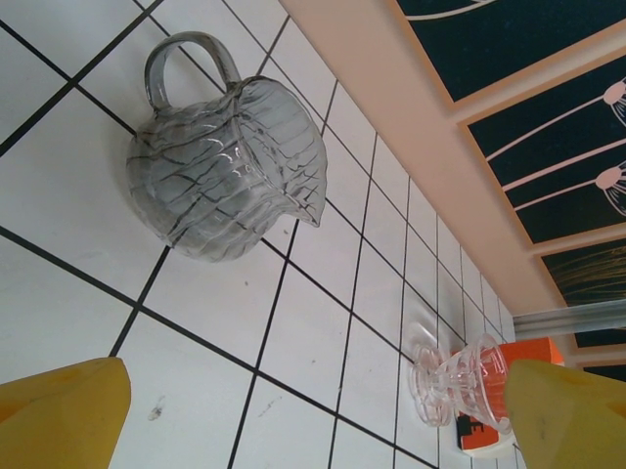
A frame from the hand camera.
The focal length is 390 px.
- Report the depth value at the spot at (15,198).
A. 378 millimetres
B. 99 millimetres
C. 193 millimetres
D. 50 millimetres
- C
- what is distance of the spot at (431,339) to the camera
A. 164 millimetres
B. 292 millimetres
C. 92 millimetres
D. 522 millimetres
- D
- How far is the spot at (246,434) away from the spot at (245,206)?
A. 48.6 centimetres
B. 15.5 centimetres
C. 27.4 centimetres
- B
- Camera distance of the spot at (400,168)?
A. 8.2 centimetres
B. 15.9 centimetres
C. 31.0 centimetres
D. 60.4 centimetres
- D
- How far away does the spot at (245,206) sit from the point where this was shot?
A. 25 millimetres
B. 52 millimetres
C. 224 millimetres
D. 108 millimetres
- C
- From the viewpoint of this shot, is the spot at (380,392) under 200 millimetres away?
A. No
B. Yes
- A
